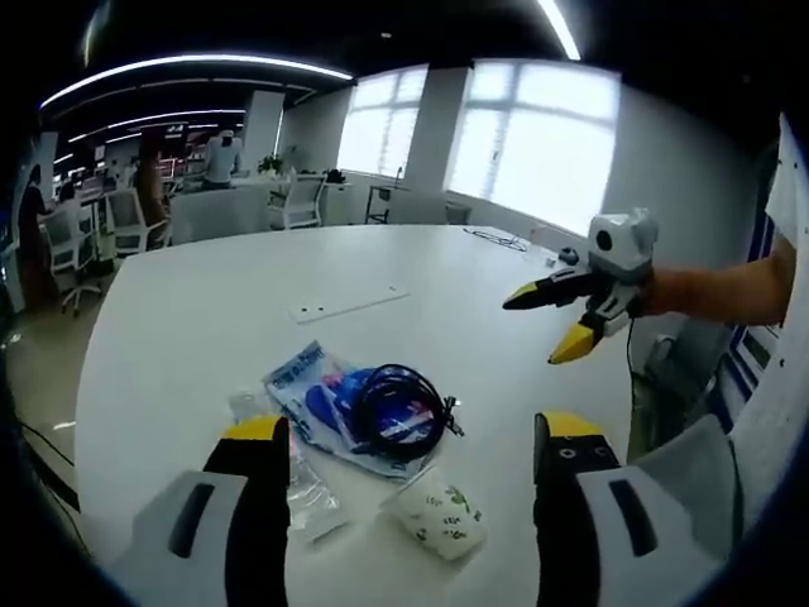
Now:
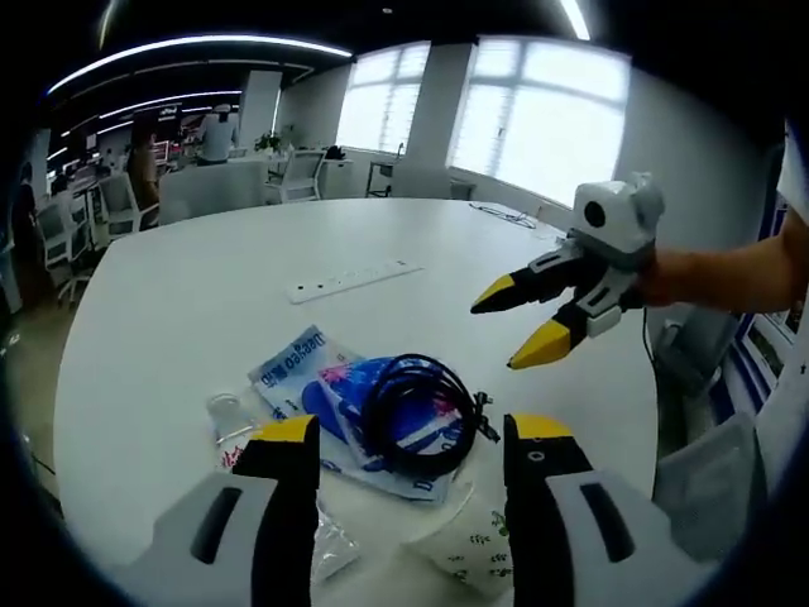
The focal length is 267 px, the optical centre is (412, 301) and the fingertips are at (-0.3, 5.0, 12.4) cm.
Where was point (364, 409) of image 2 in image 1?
[353, 406]
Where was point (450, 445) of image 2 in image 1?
[422, 437]
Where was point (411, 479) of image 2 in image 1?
[389, 461]
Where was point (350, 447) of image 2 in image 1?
[342, 434]
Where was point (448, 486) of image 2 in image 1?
[418, 467]
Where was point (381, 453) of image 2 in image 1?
[366, 440]
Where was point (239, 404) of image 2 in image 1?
[254, 400]
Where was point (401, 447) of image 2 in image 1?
[383, 436]
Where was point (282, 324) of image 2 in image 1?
[286, 339]
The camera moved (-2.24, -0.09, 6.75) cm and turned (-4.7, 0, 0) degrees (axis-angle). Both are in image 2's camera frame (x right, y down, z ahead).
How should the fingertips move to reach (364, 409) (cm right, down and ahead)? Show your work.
In image 1: (353, 406)
Lens distortion: too large to triangulate
Depth: about 20.9 cm
Right of the camera: about -4.0 cm
Down from the camera: about 9.0 cm
Offset = (right, down, depth) - fingertips = (-4.0, 9.0, 20.9) - (-0.3, 5.0, 12.4) = (-3.7, 4.0, 8.5) cm
If I closed now, would that point be between the fingertips? no
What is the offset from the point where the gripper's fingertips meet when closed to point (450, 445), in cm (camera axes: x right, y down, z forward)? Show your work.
In image 1: (422, 437)
Lens distortion: significant, but it mostly cancels in the depth
Without the rotation = (422, 437) rotated by (4.7, 0, 0) degrees = (422, 410)
Disparity in y = 410 - 445 = -35 px
Pixels from centre = 410 - 301 = 109 px
Depth = (focal length * move down - pixels from centre * move ahead) / disparity = (267 * (-0.09) - 109 * 6.75) / (-35) = (-24.03 - 735.75) / (-35) = -759.78 / (-35) = 21.7 cm
Right of the camera: about 3.5 cm
Down from the camera: about 13.2 cm
Offset = (right, down, depth) - fingertips = (3.5, 13.2, 21.7) - (-0.3, 5.0, 12.4) = (3.8, 8.2, 9.3) cm
If I closed now, would that point be between the fingertips? no
